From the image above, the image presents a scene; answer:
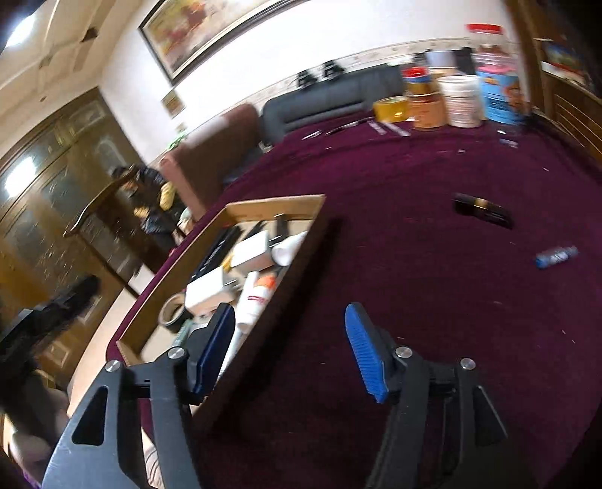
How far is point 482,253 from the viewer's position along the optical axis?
164 millimetres

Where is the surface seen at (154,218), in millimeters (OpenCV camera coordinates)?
(-1119, -237, 1690)

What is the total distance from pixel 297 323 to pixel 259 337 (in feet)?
0.130

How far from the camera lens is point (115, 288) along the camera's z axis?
231.7 cm

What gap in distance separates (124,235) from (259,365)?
2.940ft

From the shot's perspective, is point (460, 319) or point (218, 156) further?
point (218, 156)

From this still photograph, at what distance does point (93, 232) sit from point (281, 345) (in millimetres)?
3160

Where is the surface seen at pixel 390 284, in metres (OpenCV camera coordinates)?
(0.092, 0.034, 0.194)

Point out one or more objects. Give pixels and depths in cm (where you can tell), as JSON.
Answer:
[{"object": "small blue-capped vial", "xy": [556, 257]}, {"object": "black lipstick tube", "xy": [483, 210], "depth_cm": 18.3}]

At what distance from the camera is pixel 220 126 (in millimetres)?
1426

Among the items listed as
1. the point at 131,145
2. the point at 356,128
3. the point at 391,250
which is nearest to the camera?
the point at 391,250

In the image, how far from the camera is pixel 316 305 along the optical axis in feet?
0.704

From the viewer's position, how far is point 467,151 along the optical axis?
0.275 meters

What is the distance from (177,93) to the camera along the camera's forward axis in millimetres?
1812

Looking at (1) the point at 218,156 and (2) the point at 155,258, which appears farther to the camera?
(1) the point at 218,156

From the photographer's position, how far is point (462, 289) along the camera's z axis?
15.4 centimetres

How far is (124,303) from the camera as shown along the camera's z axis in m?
2.093

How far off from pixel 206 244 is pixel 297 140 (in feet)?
1.507
